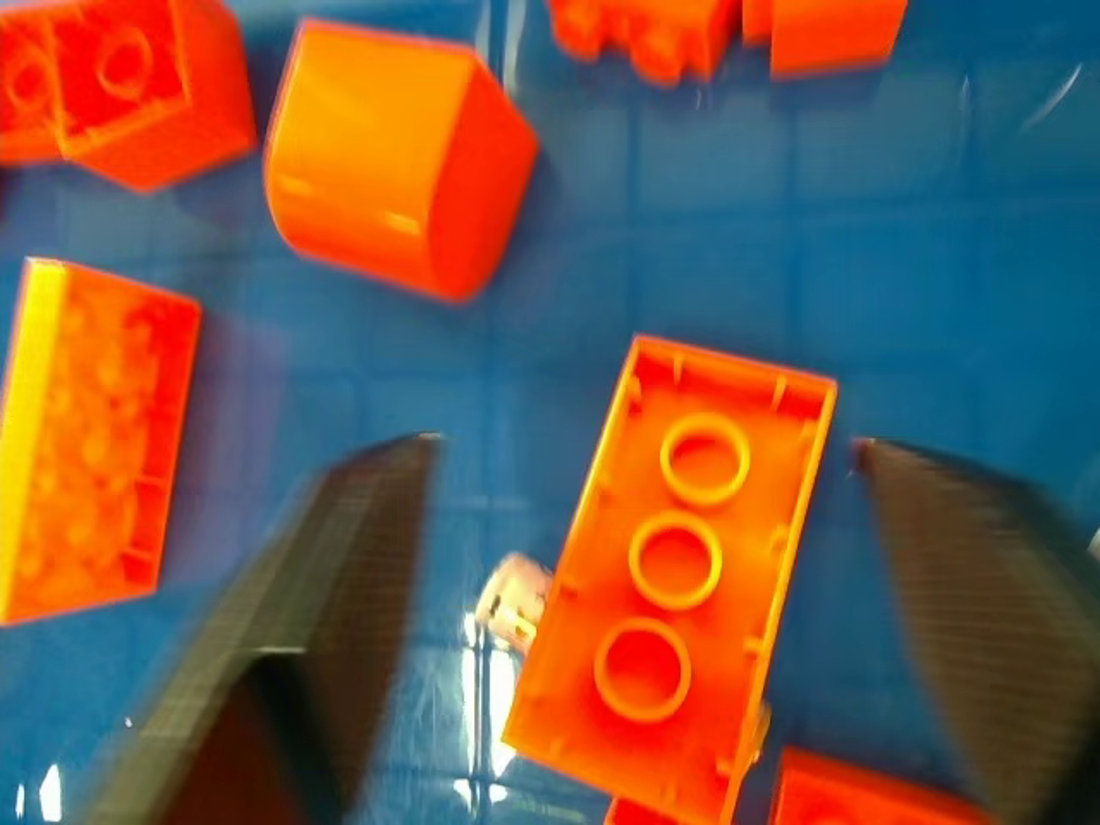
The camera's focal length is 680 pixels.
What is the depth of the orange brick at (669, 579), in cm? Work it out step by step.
Actual size ≈ 3.2 cm
Opposite edges: (564, 550), (781, 611)
Apparent size = √((781 − 564)² + (611 − 550)²) = 225 px
Distance from the camera = focal length × actual size ÷ apparent size = 680 × 3.2 ÷ 225 = 9.7 cm
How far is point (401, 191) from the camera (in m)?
0.103
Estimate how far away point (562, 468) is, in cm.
12.2
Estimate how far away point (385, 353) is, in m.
0.134
